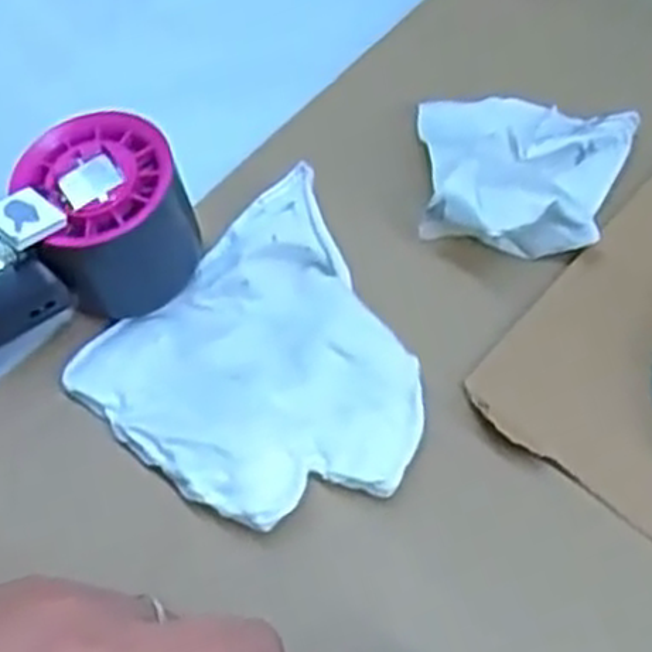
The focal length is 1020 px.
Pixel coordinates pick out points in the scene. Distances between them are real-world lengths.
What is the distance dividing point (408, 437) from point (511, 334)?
0.061 metres

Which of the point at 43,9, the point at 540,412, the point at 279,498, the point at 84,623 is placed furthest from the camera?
the point at 43,9

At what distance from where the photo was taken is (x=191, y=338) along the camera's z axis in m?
0.371

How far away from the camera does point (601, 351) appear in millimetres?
383

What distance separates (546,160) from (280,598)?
19.8 centimetres

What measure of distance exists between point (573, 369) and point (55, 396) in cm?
18.8

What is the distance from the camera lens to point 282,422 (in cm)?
34.8

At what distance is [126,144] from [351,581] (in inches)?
6.68

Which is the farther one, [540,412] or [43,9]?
[43,9]

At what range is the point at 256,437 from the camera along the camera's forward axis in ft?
1.132

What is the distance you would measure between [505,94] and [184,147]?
5.43 inches

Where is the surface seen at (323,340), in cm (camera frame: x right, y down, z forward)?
(-0.1, 0.5, 36.3)

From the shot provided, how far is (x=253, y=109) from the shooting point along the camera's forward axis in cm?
45.9

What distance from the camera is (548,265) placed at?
397 millimetres

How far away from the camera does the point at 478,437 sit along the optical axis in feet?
1.211

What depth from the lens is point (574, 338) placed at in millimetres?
384

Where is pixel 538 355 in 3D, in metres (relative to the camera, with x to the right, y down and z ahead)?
(0.077, 0.011, 0.378)

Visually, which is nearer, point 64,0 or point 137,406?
point 137,406

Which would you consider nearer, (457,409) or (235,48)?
(457,409)

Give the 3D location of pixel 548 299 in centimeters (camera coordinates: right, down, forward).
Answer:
(8.3, -1.0, 38.9)

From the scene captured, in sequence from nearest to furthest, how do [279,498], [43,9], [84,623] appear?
[84,623] → [279,498] → [43,9]

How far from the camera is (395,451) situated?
34.7cm

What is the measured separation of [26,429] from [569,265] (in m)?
0.212
